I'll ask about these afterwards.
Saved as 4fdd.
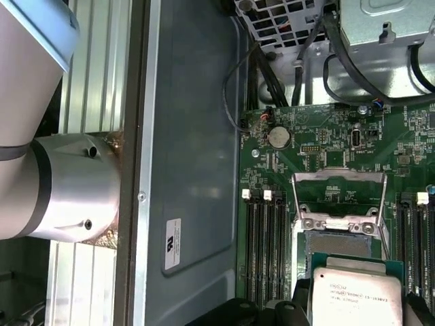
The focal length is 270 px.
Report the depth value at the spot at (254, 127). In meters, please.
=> roughly 0.24 metres
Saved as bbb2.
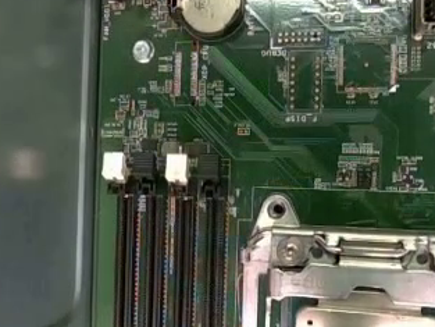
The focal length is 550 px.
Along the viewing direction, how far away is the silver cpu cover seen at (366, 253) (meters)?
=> roughly 0.16 metres
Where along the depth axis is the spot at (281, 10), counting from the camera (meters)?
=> roughly 0.18 metres
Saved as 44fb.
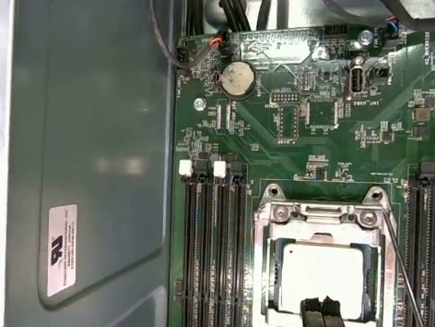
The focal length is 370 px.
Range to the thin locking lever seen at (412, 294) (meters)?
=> roughly 0.19 metres
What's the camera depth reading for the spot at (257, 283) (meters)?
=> roughly 0.21 metres
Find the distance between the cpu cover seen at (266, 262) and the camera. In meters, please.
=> roughly 0.21 metres
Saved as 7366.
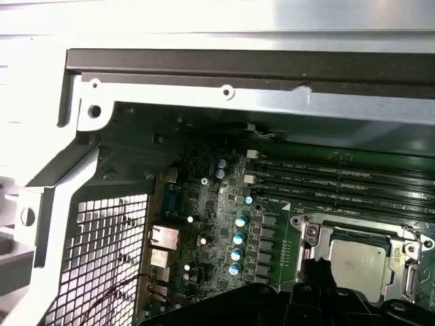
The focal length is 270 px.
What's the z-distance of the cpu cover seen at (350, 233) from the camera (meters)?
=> roughly 0.20 metres
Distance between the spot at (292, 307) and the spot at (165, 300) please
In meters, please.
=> roughly 0.19 metres
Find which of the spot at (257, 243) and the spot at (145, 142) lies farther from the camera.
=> the spot at (257, 243)
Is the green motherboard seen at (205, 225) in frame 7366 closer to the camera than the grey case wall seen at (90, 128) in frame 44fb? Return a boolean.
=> false
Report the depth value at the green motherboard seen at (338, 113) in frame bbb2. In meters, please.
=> roughly 0.17 metres
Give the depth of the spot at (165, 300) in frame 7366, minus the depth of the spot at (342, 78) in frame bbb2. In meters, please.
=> 0.06 metres
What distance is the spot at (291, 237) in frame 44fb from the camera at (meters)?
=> roughly 0.20 metres
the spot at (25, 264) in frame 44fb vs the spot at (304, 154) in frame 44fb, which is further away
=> the spot at (304, 154) in frame 44fb
